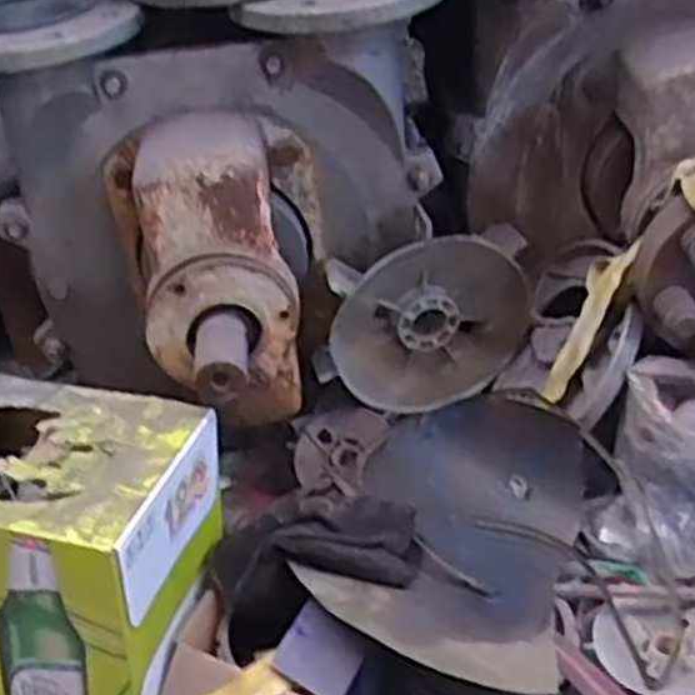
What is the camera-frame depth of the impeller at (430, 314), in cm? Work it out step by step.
Edge pixels: (332, 322), (530, 322)
Physical size parallel to the image plane ~ 22.7 cm
Size in pixels = 530 - 332 = 198 px
Focal length ~ 950 px
Depth = focal length * physical size / size in pixels = 950 * 22.7 / 198 = 108.9 cm
